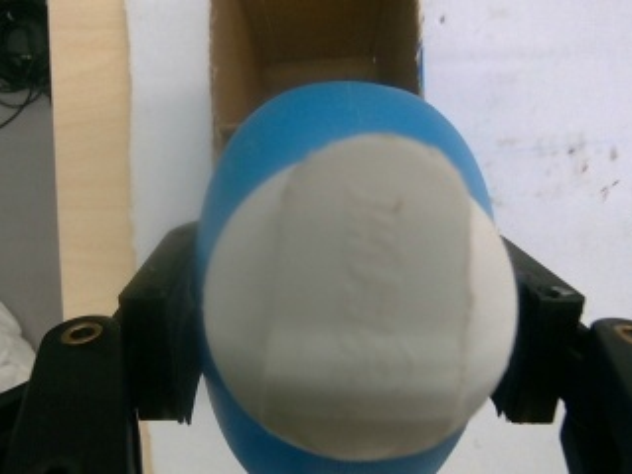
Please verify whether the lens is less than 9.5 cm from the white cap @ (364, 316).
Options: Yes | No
Yes
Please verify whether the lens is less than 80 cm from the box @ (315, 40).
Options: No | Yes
Yes
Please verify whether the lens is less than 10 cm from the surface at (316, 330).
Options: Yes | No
Yes
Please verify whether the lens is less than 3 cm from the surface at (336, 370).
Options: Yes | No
No
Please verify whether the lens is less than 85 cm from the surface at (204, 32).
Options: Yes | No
Yes
